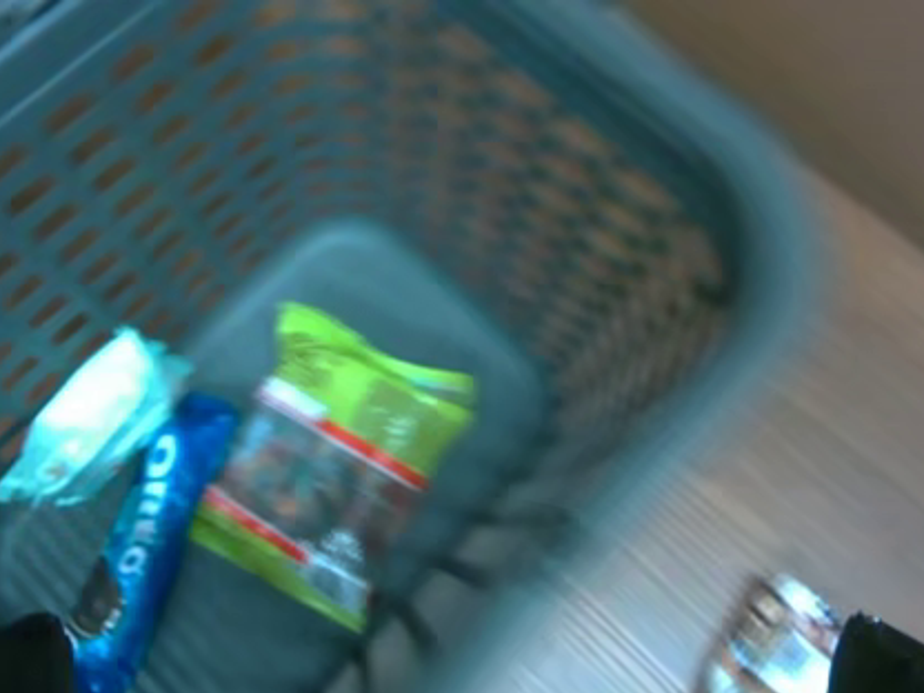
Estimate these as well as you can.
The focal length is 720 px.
(1) Right or left: which direction should I push the blue packet at x=183, y=456 to close its gap with the photo's centre line?
Solution: Right.
(2) If the blue packet at x=183, y=456 must leave the photo by the nearest side, which way does it travel, left or right?
Solution: Left.
